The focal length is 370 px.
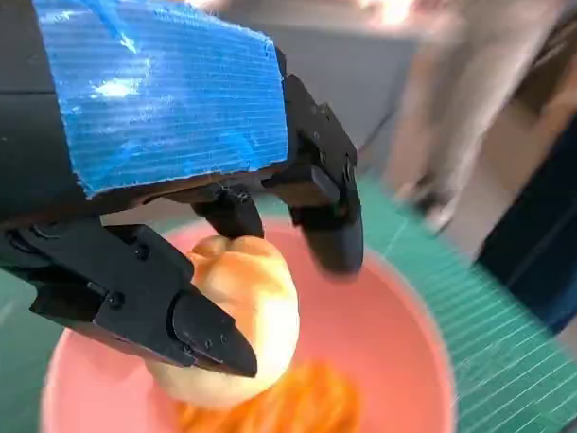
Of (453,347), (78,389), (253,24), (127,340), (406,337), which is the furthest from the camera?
(253,24)

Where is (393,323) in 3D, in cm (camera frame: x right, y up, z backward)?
(6.6, -6.7, -23.0)

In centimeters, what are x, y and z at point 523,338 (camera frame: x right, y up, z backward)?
(20.2, -10.5, -31.5)

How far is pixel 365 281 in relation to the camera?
249 millimetres

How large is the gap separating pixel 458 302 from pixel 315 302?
0.507 ft

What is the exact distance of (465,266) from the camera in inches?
14.86

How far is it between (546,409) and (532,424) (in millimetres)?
19

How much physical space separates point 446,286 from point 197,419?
25.9cm

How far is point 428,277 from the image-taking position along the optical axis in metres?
0.36

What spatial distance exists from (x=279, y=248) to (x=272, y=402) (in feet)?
0.33

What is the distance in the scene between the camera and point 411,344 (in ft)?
0.70

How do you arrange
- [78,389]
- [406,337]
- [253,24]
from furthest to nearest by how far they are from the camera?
[253,24]
[406,337]
[78,389]

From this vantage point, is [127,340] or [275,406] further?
[275,406]

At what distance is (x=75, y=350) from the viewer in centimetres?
17.4

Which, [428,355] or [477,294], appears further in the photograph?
[477,294]

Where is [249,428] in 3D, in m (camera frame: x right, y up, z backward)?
(-0.021, -0.114, -0.196)

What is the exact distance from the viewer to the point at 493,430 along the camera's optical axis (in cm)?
25.6

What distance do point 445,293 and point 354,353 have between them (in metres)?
0.14

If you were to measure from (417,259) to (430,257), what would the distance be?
0.02m

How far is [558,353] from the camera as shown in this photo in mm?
307

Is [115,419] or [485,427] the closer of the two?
[115,419]

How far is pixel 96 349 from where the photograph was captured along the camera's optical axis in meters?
0.19

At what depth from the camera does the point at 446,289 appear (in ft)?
1.15
